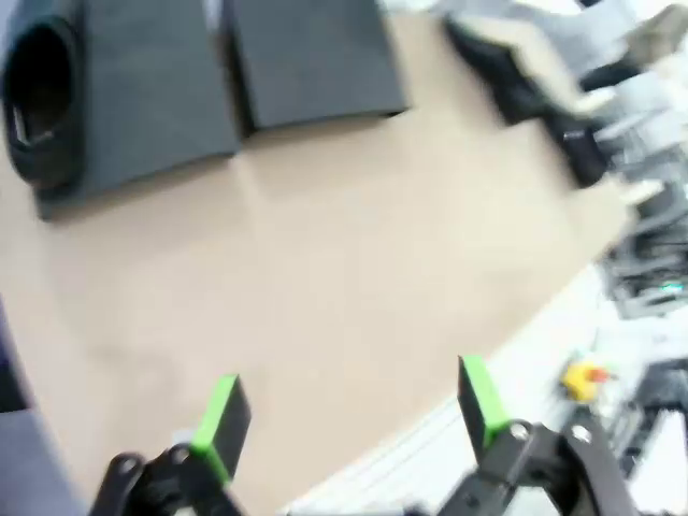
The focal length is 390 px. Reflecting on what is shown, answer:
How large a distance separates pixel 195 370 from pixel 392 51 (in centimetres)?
45.8

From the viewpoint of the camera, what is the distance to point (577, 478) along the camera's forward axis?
0.07 meters

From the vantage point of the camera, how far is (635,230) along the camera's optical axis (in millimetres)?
1991

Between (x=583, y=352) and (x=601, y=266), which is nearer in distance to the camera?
(x=583, y=352)

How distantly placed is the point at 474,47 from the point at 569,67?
2.95 metres

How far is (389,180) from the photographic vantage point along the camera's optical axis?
0.51 meters

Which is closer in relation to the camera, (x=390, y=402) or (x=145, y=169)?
(x=145, y=169)

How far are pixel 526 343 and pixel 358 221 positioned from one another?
1.624 feet

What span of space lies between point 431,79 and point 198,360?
557 mm

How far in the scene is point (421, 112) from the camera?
0.57 meters

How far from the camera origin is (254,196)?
1.420 ft

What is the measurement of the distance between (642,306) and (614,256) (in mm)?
430

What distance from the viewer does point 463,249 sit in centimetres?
54.0

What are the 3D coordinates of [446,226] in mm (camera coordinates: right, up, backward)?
(144, 54, -537)

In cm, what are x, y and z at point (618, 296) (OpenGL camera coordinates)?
(187.6, -21.6, -221.3)

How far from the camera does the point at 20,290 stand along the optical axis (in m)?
0.30

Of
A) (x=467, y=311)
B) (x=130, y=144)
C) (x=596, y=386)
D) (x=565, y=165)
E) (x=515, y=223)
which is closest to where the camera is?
(x=130, y=144)

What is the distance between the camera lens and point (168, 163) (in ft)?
1.10

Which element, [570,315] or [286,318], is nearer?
[286,318]

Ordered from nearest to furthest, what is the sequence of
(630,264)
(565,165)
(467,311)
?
(467,311)
(565,165)
(630,264)

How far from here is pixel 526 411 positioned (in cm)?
70.5

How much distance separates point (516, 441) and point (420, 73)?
2.071ft

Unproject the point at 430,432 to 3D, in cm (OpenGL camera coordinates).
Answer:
(14.5, -28.3, -60.7)
